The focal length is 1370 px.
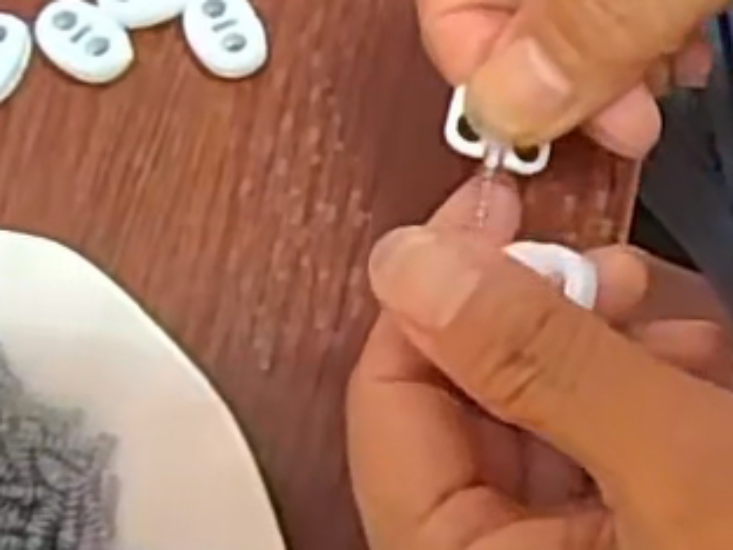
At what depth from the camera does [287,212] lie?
0.293 metres

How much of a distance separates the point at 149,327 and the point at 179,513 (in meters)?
0.034

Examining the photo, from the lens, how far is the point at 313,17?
31.0cm

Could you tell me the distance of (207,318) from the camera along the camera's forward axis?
0.284 metres

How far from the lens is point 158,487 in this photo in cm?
25.1

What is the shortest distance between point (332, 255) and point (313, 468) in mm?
47

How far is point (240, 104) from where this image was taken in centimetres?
30.3

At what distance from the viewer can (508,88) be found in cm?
22.3

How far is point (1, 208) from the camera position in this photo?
0.298m

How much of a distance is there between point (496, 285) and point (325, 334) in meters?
0.075

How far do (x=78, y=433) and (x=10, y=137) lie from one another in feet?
0.253

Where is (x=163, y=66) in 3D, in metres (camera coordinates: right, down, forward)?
(-0.044, -0.046, 0.307)

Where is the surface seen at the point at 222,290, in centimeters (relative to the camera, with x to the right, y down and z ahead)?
(-2.9, 0.3, 28.7)

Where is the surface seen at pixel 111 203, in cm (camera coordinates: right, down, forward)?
(-5.3, -1.5, 29.6)

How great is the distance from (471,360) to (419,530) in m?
0.026

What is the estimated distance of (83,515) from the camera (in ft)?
0.829

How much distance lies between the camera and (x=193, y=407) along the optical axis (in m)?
0.253

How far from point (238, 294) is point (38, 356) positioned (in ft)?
0.139
